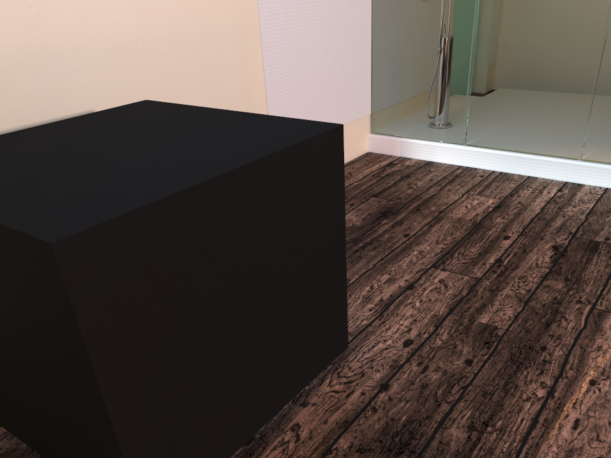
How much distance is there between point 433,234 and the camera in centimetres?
269

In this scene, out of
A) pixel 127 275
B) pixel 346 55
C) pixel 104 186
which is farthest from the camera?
pixel 346 55

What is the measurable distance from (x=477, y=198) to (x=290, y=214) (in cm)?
191

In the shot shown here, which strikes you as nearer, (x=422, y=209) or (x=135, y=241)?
(x=135, y=241)

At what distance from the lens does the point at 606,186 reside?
3132 millimetres

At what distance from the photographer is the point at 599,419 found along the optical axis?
61.5 inches

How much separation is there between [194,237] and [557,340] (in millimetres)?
1346

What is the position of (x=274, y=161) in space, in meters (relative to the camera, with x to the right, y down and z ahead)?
(-0.07, -0.16, 1.33)

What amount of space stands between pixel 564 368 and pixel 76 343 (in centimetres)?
145

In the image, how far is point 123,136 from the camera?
1520mm

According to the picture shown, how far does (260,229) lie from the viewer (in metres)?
1.35

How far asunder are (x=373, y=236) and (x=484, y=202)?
73cm

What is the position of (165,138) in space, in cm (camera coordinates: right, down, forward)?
(-36, -23, 148)

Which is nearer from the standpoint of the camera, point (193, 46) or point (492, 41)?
point (193, 46)

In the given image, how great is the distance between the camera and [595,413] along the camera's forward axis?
158cm

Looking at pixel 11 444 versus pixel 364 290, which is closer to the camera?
pixel 11 444

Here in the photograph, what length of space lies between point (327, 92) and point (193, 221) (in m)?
2.40

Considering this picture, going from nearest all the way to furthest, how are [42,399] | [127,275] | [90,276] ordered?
[90,276]
[127,275]
[42,399]

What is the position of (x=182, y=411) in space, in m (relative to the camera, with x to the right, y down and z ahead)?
(-0.28, 0.42, 1.29)

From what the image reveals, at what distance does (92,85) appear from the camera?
2149 millimetres

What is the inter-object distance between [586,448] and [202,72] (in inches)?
81.9

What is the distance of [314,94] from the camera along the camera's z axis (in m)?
3.29

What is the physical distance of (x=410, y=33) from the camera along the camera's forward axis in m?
3.49
